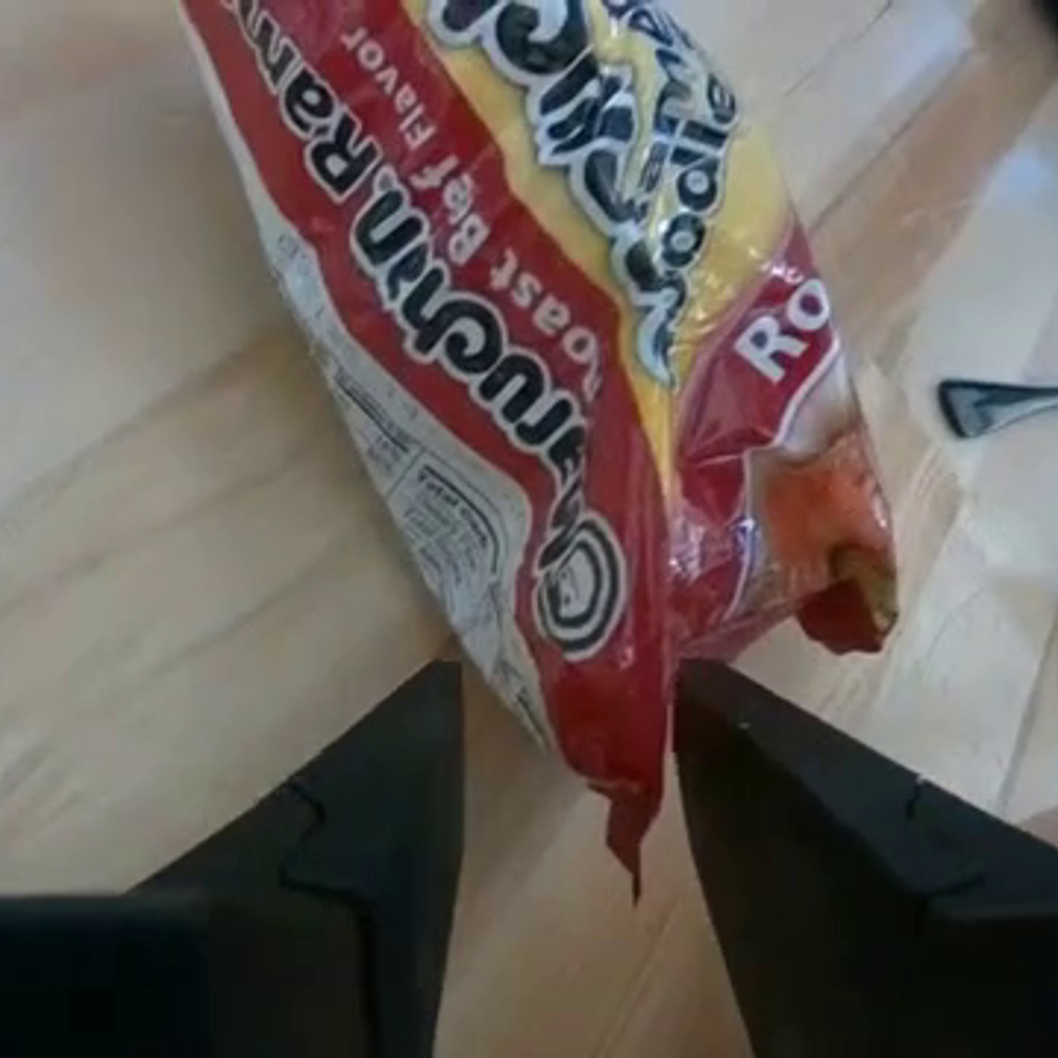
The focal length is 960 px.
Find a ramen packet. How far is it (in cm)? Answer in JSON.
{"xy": [562, 351], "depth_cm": 10.3}
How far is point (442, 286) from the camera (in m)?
0.107
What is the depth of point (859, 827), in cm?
6.7
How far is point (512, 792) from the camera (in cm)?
14.4
